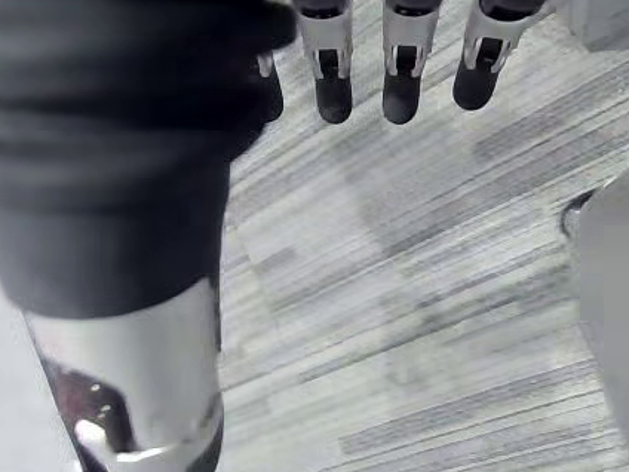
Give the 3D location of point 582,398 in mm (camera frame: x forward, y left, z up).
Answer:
(538, -337, -205)

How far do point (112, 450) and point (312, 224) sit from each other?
633 millimetres

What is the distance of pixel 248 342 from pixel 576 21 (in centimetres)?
66.8

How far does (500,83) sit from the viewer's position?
0.553 meters

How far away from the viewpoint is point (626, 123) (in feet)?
1.599

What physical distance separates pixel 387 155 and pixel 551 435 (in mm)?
433

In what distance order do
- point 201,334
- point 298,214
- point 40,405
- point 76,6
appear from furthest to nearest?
point 40,405, point 298,214, point 201,334, point 76,6

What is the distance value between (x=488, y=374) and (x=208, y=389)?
0.601 metres

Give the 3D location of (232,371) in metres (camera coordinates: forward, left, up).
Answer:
(0.806, 0.143, -0.237)

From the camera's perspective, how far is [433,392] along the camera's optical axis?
632 millimetres

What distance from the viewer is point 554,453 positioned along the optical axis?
0.560 metres

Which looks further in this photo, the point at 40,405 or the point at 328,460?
the point at 40,405

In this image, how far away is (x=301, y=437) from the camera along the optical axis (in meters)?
0.746

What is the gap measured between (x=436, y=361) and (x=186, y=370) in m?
0.612

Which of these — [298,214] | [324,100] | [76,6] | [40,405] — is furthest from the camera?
[40,405]

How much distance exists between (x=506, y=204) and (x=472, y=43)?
470 millimetres

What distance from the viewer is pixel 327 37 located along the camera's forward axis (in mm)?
110

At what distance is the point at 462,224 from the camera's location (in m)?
0.592

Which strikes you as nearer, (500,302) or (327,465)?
(500,302)

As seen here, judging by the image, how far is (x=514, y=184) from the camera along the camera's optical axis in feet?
1.824

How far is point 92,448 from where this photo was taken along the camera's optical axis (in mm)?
72

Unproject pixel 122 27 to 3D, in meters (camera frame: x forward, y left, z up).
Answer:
(0.037, 0.016, 0.017)

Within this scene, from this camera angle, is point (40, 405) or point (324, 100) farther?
point (40, 405)
